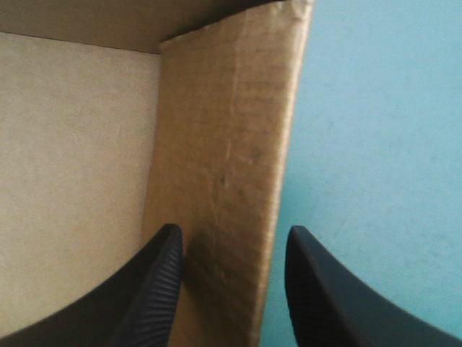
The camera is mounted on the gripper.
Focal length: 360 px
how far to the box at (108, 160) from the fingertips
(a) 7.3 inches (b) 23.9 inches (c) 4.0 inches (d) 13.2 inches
(c) 4.0 inches
